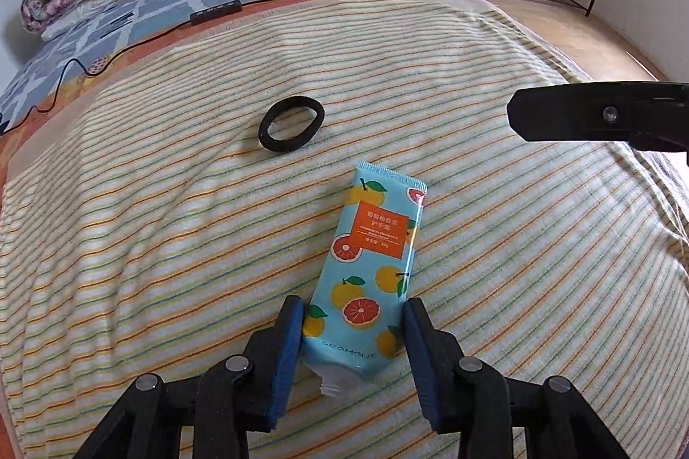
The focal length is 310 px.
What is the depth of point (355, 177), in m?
0.14
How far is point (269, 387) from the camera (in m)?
0.07
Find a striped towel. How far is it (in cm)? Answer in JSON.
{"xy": [149, 237], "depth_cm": 13.1}
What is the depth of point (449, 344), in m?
0.09
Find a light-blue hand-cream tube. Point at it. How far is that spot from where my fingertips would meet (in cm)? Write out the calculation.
Where the fingertips would meet: at (350, 307), depth: about 13.1 cm
Light-blue hand-cream tube: at (371, 262), depth: about 12.6 cm
Ahead = object depth - fingertip depth = 12.6 - 13.1 = -0.5 cm
Right of the fingertips: about 0.9 cm
Down from the fingertips: about -2.0 cm
Straight-line distance = sqrt(ahead^2 + right^2 + down^2) = sqrt((-0.5)^2 + 0.9^2 + (-2.0)^2) = 2.2 cm
